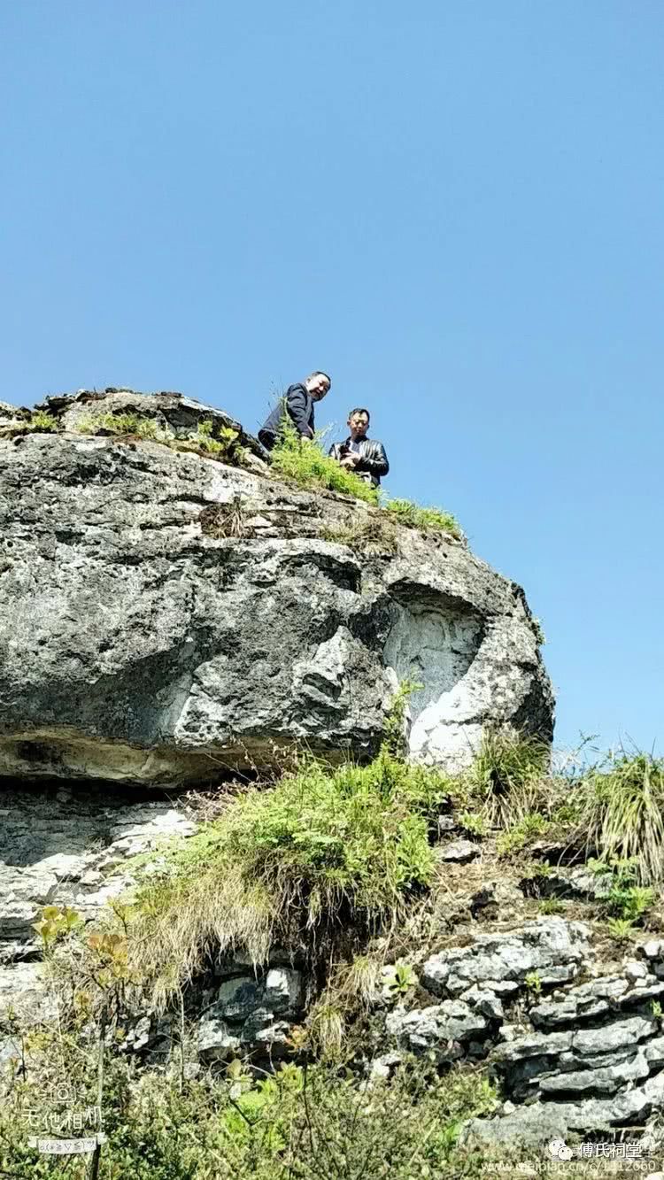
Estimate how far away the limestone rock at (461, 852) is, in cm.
744.1
